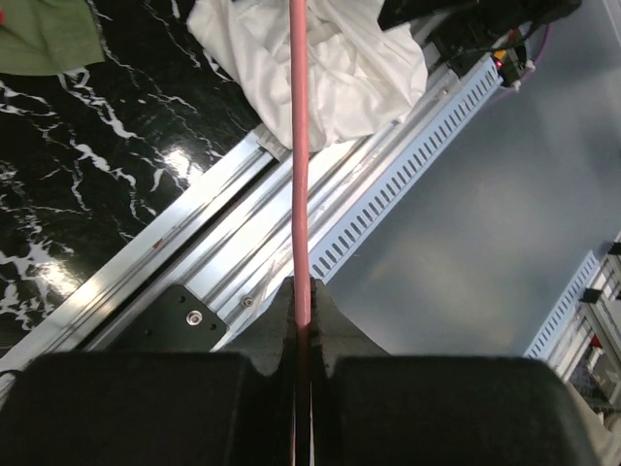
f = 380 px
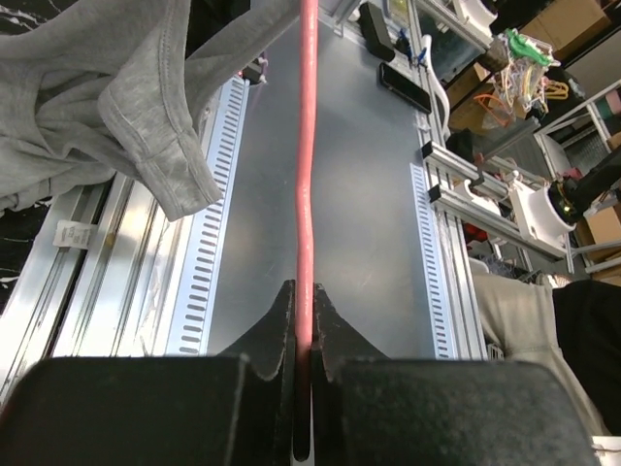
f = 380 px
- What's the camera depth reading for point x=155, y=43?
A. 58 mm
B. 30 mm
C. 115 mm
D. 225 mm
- D. 225 mm
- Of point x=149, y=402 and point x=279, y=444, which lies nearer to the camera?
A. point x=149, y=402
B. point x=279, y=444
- A. point x=149, y=402
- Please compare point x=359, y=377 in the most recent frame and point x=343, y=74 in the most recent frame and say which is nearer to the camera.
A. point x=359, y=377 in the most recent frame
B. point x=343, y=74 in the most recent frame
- A. point x=359, y=377 in the most recent frame
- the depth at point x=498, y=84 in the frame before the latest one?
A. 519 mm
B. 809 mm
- A. 519 mm
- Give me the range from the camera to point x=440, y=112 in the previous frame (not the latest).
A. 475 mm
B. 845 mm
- A. 475 mm
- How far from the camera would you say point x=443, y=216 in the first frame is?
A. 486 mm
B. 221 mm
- A. 486 mm
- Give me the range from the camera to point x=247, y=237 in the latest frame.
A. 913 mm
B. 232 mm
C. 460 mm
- C. 460 mm
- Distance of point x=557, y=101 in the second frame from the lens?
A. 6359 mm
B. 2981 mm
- B. 2981 mm
